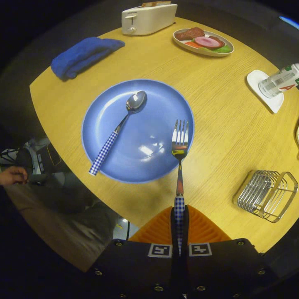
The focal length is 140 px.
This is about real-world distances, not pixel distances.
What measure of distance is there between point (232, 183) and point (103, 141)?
0.27 meters

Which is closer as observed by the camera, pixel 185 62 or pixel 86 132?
pixel 86 132

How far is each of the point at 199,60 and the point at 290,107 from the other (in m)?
0.35

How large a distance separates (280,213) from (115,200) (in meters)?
0.31

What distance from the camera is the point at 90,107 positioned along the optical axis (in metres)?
0.23

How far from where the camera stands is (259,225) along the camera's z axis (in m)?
0.20

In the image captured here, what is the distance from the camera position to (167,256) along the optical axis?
0.172 feet

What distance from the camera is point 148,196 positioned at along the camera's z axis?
0.23 m

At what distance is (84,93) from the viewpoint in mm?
273

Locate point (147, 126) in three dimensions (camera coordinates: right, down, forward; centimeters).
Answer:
(-0.4, -4.7, 24.6)

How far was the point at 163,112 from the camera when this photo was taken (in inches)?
9.65

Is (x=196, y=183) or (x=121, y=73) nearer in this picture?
(x=196, y=183)

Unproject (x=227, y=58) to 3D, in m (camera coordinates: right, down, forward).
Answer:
(0.210, -0.331, 0.272)

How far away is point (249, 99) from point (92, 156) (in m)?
0.38

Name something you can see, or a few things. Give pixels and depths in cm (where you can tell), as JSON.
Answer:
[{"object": "spoon", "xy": [119, 126], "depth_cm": 23.7}, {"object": "white toaster", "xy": [147, 19]}, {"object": "wire cutlery holder", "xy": [266, 194]}, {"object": "fork", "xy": [180, 143]}, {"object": "blue plate", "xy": [157, 103], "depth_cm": 24.7}, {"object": "folded blue cloth", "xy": [84, 54]}]

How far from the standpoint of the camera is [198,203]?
0.23 metres

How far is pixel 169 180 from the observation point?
0.23m
